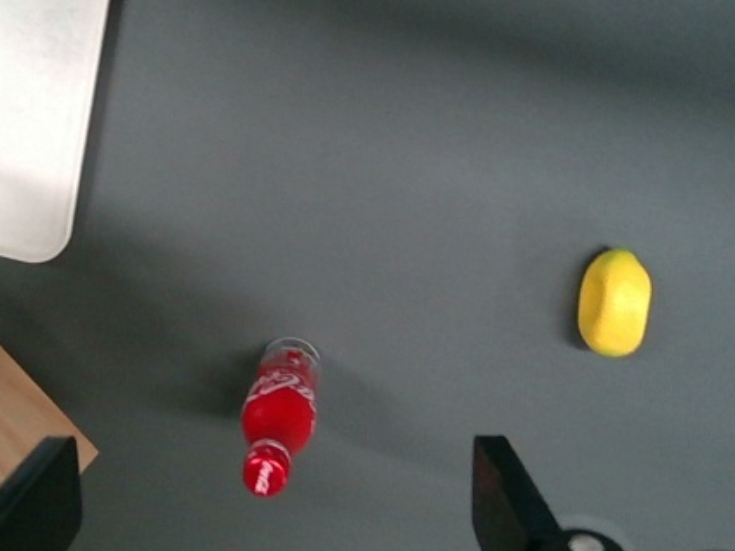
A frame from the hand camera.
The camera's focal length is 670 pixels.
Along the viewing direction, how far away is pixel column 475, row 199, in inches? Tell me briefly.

Around 22.4 in.

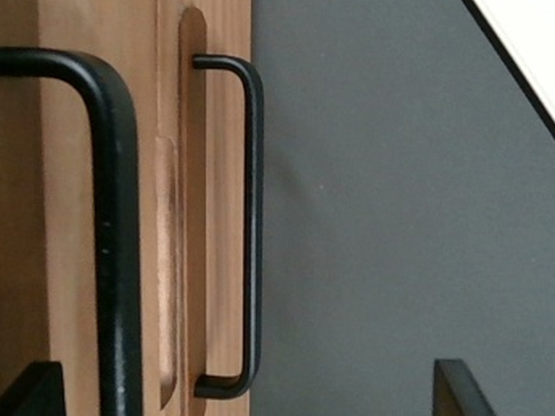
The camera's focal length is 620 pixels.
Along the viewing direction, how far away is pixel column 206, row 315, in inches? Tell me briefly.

Around 13.1 in.

